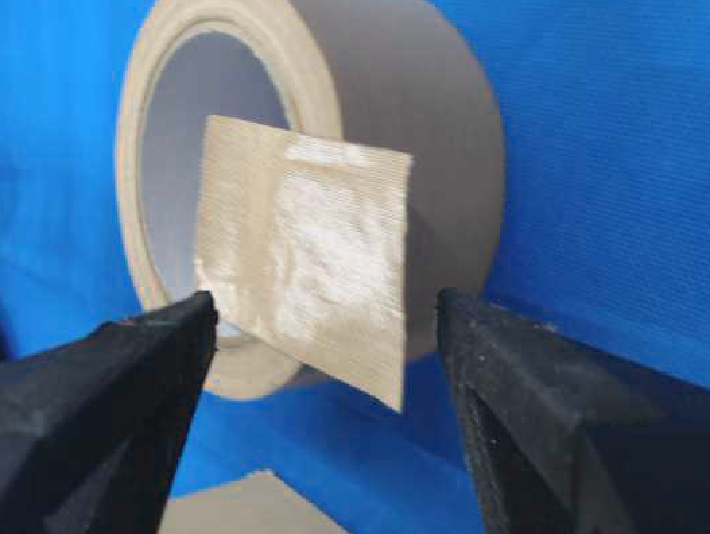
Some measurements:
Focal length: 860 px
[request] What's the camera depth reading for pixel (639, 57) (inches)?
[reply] approximately 6.5 inches
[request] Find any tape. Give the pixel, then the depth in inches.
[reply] (307, 267), 6.4 inches
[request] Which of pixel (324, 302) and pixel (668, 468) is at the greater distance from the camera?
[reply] pixel (324, 302)
